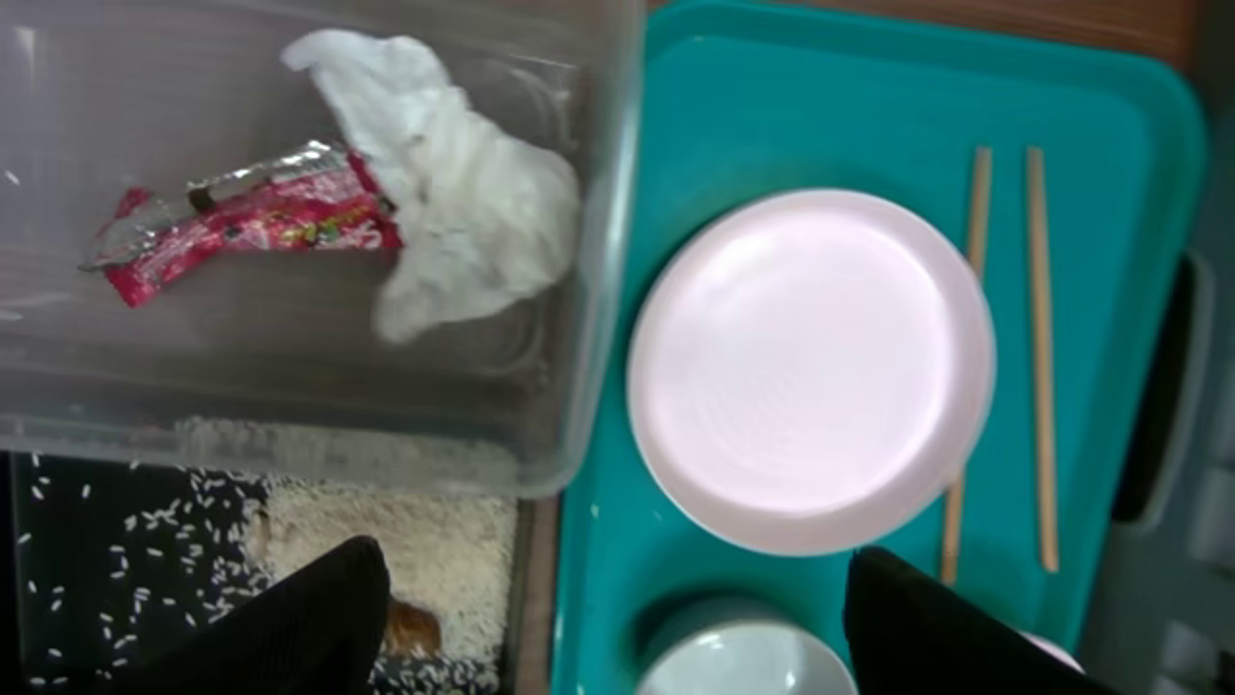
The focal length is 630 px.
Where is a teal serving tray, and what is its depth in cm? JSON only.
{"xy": [803, 97], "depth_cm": 30.3}
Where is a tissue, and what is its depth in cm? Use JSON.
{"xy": [483, 192], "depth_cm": 26.8}
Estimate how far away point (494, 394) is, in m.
0.32
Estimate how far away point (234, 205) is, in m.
0.26
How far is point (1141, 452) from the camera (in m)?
0.34
